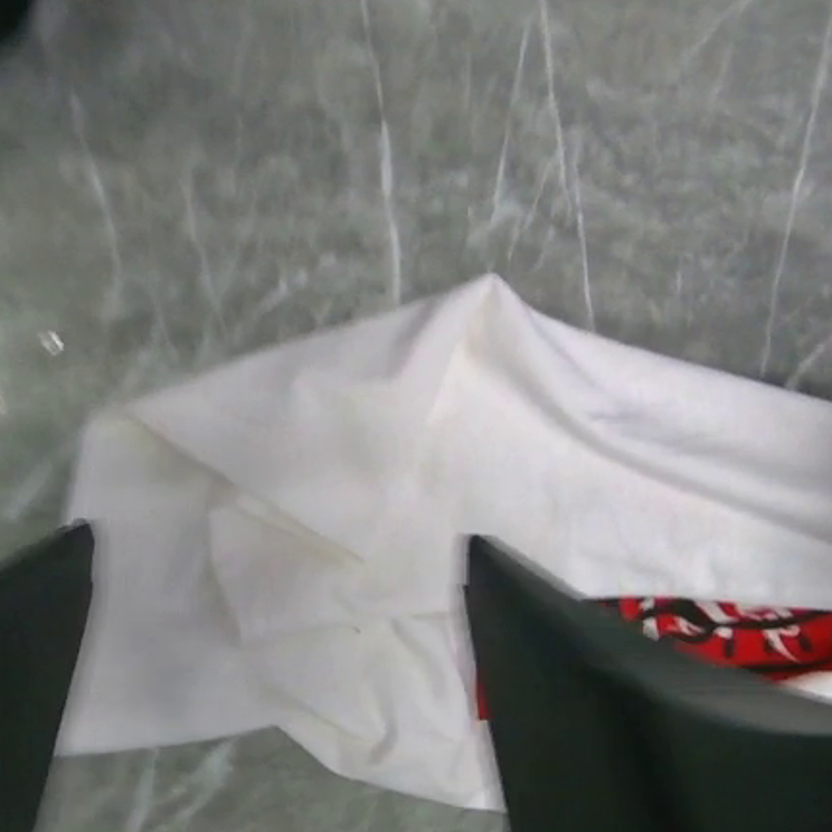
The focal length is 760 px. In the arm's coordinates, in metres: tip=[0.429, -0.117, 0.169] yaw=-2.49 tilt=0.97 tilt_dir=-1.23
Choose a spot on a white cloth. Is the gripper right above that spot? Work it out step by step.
White cloth: at (282, 501)
Spot straight below the gripper: (131, 511)
Offset right in the image ~ 0.062 m
Offset up in the image ~ 0.004 m
Image right, in the arm's axes = (cos(yaw), sin(yaw)) = (cos(-2.49), sin(-2.49)) = (-0.795, -0.606)
Image up, in the arm's axes = (-sin(yaw), cos(yaw)) = (0.606, -0.795)
Move = offset right * image right + offset up * image up = 0.062 * (-0.795, -0.606) + 0.004 * (0.606, -0.795) = (-0.047, -0.041) m
Target = tip + move = (0.429, -0.117) + (-0.047, -0.041) = (0.382, -0.158) m
Distance to move = sqrt((-0.047)**2 + (-0.041)**2) = 0.062 m
Lined up (within 0.02 m)? 0.062 >= 0.02, so no
